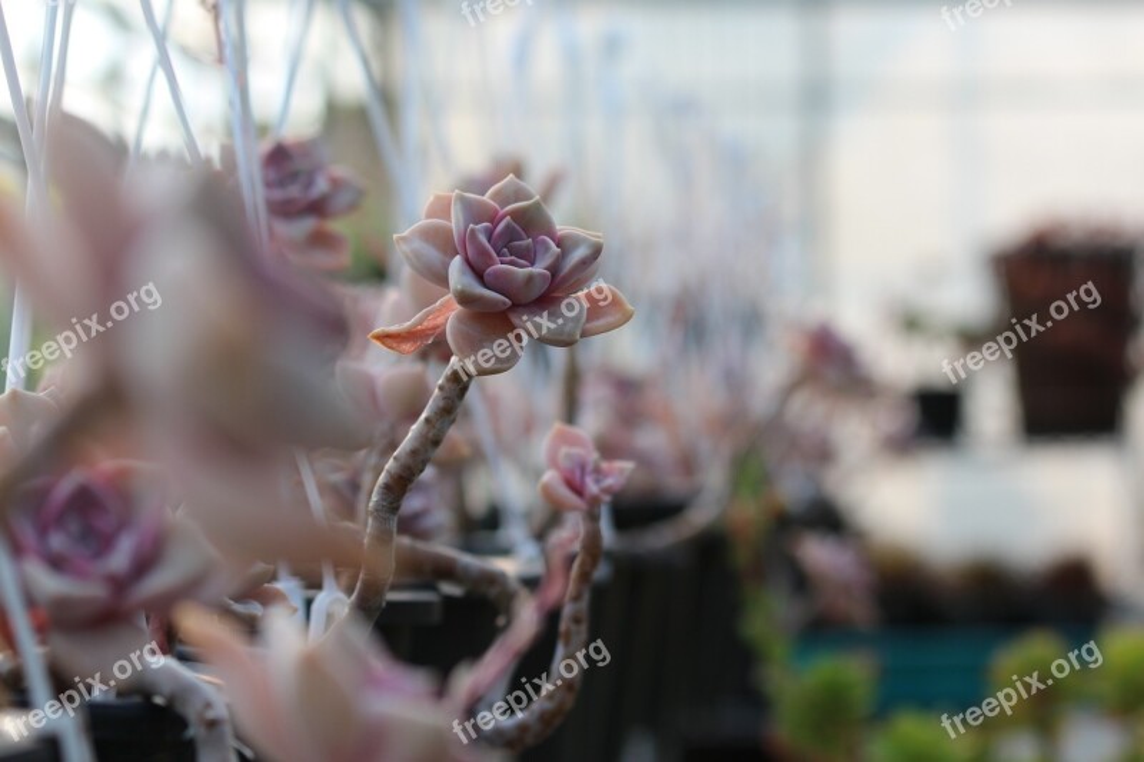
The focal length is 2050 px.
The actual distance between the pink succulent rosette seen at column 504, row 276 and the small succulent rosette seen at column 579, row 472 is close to 176 millimeters.
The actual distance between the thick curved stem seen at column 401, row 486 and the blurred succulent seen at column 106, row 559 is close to 117 millimeters.
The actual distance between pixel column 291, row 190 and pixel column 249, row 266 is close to 415 millimeters.
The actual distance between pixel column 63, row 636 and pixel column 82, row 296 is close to 121 millimeters.
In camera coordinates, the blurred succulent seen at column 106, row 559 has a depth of 546 millimeters.
